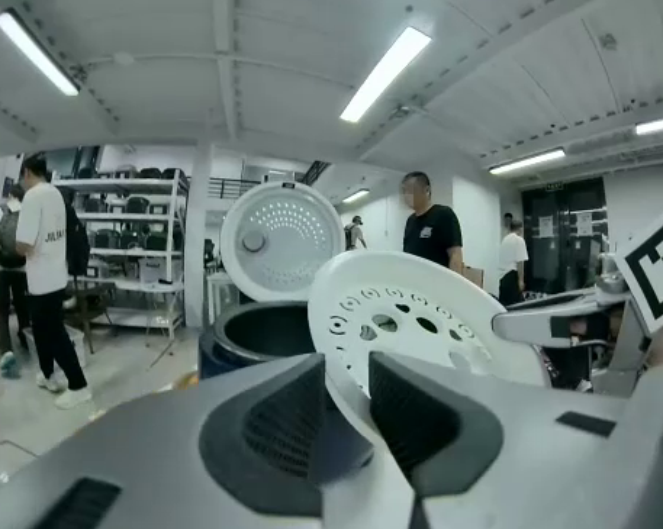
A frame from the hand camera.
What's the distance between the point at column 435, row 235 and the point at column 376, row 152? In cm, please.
About 288 centimetres apart.
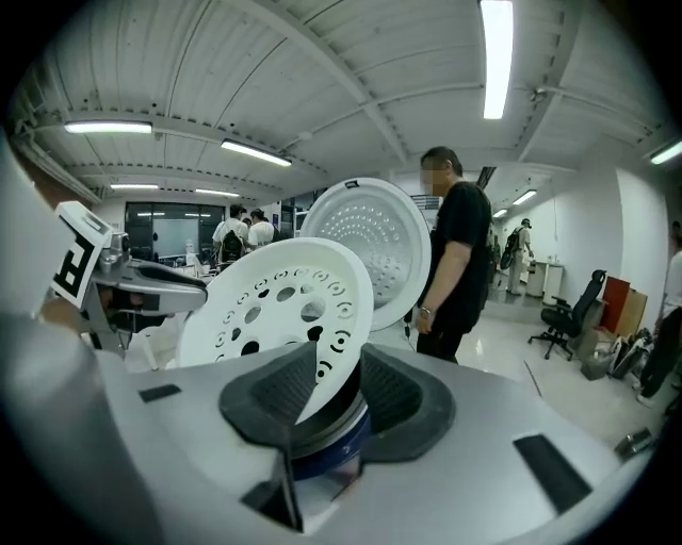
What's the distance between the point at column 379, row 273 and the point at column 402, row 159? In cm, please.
About 309 centimetres apart.
